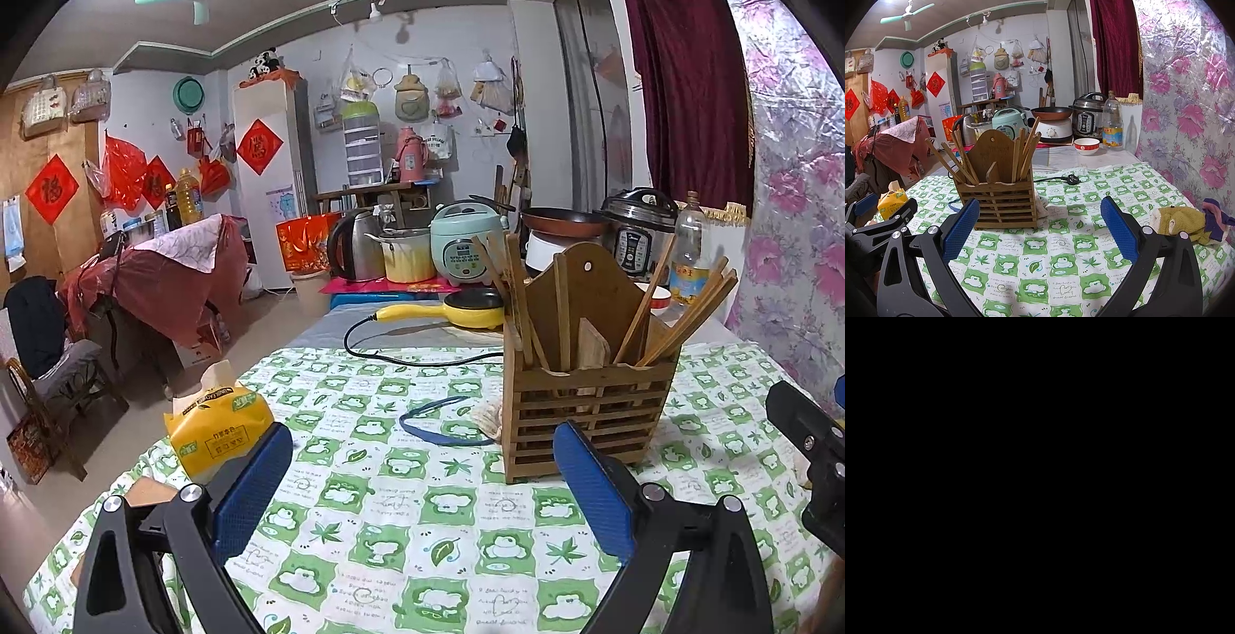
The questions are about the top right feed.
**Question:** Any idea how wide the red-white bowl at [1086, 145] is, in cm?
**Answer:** Roughly 11.3 cm.

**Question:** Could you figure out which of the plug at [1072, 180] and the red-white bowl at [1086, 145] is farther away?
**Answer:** The red-white bowl.

